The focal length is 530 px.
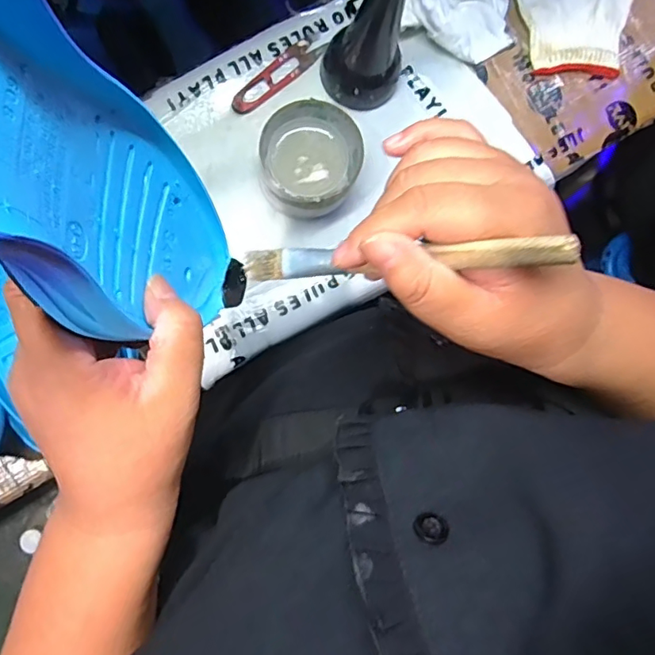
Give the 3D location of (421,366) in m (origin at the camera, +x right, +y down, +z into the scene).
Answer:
(0.051, 0.021, 0.300)

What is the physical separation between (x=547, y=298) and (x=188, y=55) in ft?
1.527

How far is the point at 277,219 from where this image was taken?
1.518ft

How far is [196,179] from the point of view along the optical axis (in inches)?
9.71

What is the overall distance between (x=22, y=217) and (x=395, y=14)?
33.4 centimetres

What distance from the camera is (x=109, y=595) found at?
23.0 cm

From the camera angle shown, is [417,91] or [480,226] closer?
[480,226]

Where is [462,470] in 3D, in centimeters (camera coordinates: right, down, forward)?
(5.1, 5.4, 20.6)

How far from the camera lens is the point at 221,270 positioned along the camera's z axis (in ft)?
0.911

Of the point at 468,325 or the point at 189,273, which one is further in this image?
the point at 189,273

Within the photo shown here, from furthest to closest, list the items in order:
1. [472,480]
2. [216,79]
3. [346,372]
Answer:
[216,79] → [346,372] → [472,480]

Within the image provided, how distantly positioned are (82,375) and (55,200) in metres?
0.069

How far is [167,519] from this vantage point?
238mm

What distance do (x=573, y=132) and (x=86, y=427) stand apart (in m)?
0.497

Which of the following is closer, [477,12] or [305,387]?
[305,387]

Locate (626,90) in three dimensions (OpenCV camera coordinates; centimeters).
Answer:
(28.5, -23.0, 51.8)

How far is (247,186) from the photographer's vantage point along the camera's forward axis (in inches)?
18.06

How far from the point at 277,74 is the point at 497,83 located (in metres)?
0.207

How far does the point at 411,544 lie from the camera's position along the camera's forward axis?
188 millimetres

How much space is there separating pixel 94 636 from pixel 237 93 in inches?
15.97

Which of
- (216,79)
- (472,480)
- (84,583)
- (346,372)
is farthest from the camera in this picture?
(216,79)

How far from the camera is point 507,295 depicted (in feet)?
0.701

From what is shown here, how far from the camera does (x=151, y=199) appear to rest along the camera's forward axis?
0.229 m
